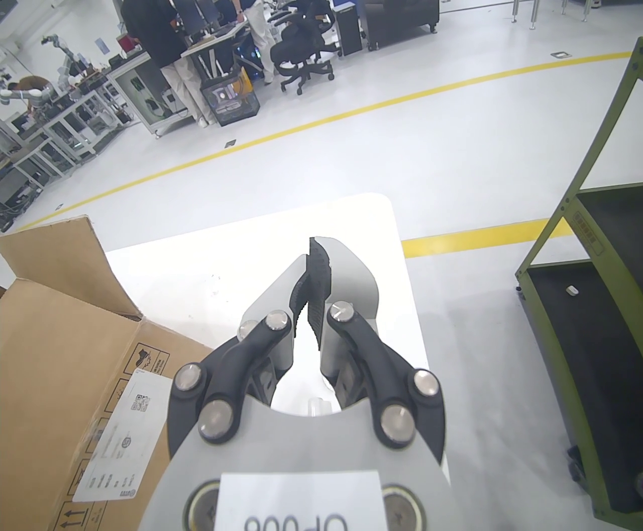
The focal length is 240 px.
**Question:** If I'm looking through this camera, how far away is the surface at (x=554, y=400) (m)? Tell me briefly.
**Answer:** Somewhere near 0.63 m.

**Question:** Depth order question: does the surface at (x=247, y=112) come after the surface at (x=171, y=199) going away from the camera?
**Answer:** Yes.

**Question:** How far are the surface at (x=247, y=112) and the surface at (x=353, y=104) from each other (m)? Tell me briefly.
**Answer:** Around 1.25 m.

